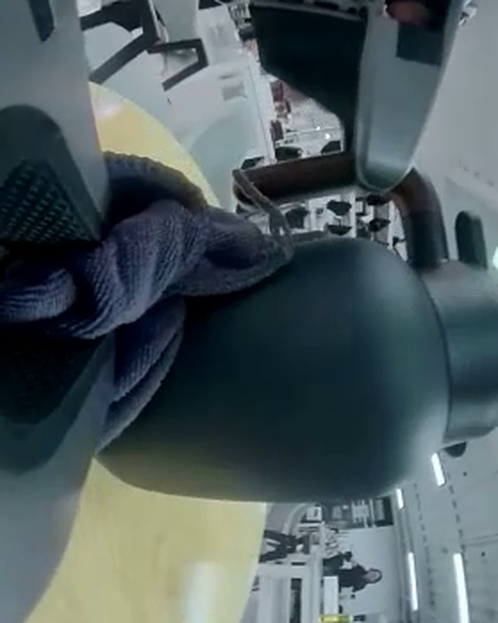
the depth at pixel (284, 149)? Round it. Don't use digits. Two hundred eighteen centimetres.
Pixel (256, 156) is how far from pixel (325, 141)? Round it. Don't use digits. One hundred thirteen centimetres.
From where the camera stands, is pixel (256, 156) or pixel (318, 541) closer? Pixel (256, 156).
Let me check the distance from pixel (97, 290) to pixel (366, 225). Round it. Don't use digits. Three hundred thirteen centimetres.
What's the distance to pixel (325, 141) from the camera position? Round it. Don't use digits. Two hundred fourteen centimetres.
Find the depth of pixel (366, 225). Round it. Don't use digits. Two hundred seventy-four centimetres.
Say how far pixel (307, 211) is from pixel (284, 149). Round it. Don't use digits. Seventy centimetres.
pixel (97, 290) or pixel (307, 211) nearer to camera Pixel (97, 290).
